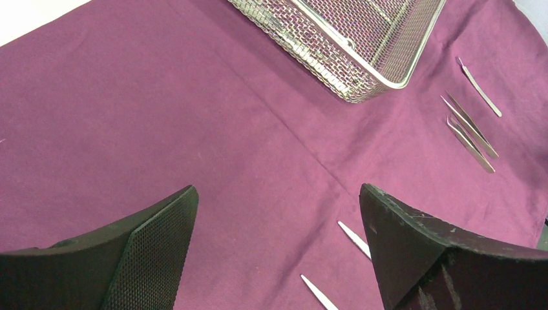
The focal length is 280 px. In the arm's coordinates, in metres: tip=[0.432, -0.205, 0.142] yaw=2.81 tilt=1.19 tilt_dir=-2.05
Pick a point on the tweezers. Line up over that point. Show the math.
Tweezers: at (457, 129)
Going straight down, the gripper lands at: (233, 211)
Offset right in the image ≈ 0.326 m
Offset up in the image ≈ 0.130 m
Image right, in the arm's axes = (cos(yaw), sin(yaw)) = (cos(2.81), sin(2.81)) = (-0.946, 0.326)
Image up, in the arm's axes = (-sin(yaw), cos(yaw)) = (-0.326, -0.946)
Move = offset right × image right + offset up × image up = 0.326 × (-0.946, 0.326) + 0.130 × (-0.326, -0.946) = (-0.351, -0.017) m
Goal = tip + move = (0.432, -0.205) + (-0.351, -0.017) = (0.081, -0.222) m
Distance to move = √((-0.351)² + (-0.017)²) = 0.351 m
Lined up already (within 0.02 m)? 0.351 ≥ 0.02, so no
